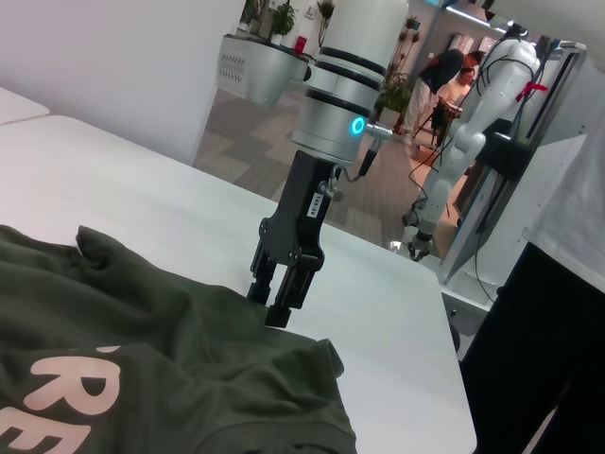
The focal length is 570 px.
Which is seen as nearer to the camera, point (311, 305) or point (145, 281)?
point (145, 281)

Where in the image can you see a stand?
[565, 186]

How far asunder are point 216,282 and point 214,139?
325.8 centimetres

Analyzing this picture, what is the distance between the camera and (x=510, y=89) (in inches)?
71.04

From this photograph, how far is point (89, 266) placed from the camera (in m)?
0.45

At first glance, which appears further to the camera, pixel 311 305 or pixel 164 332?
pixel 311 305

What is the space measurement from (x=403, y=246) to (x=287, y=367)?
1.88 meters

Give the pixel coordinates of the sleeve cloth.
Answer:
[143, 331]

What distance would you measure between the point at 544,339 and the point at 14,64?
848 millimetres

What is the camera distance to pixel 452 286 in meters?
2.17

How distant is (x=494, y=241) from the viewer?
2072 mm

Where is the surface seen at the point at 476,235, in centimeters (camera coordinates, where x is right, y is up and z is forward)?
(67.1, -1.9, 215.0)

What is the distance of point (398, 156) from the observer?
18.793 ft

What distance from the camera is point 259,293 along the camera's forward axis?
52.2 centimetres

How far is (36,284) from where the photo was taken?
411 millimetres

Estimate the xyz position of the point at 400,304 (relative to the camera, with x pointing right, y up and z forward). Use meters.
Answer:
(0.119, -0.084, 0.659)

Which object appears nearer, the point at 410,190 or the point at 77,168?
the point at 77,168

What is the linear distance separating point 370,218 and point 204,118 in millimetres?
2647

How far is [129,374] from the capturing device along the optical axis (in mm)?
333
